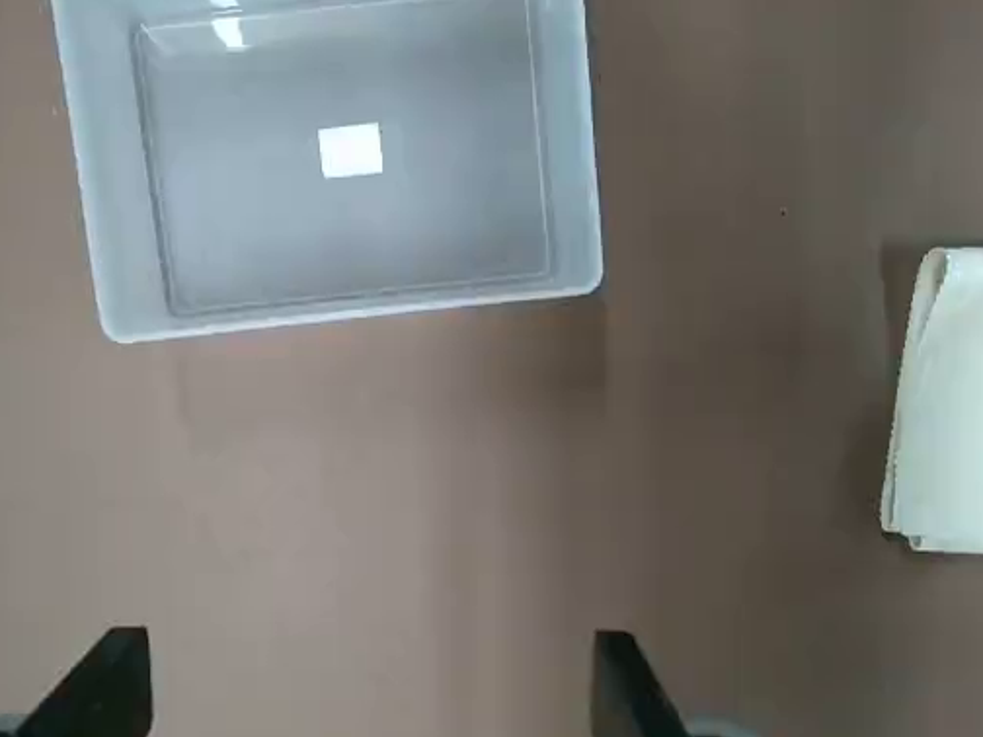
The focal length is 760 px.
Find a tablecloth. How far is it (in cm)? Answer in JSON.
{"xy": [970, 408], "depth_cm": 58.2}
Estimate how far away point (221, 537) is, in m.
0.605
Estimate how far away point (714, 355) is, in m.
0.587
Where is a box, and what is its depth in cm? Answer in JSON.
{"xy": [80, 153], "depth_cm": 47.1}
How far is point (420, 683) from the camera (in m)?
0.622
